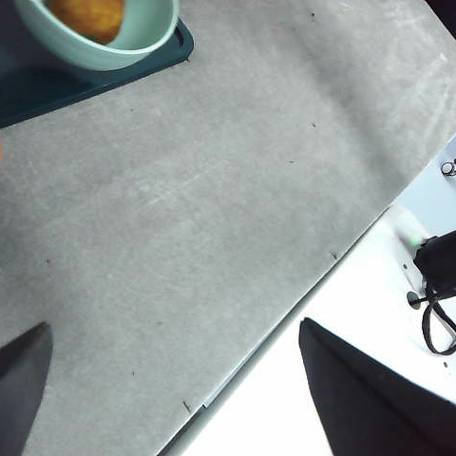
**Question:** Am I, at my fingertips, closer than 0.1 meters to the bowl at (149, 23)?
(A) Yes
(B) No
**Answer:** (B)

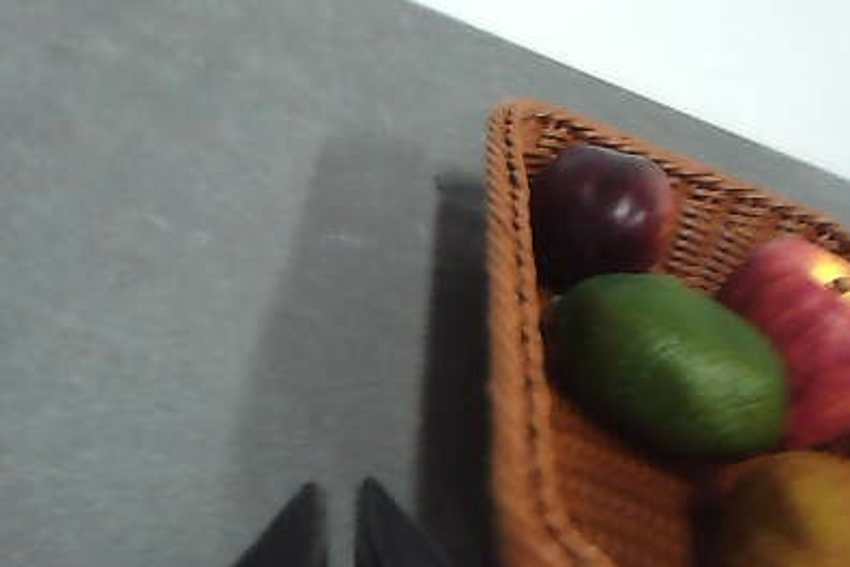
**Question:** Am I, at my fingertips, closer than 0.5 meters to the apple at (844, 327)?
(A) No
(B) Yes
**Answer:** (B)

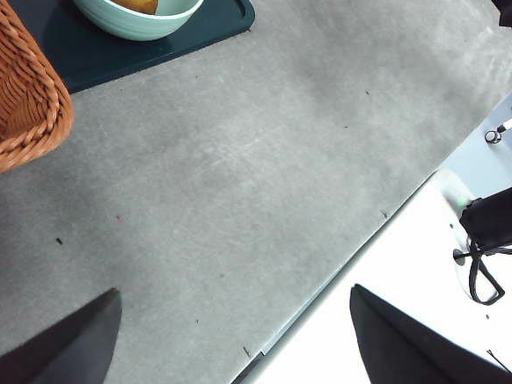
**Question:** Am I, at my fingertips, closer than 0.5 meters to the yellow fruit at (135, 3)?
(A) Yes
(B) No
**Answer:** (A)

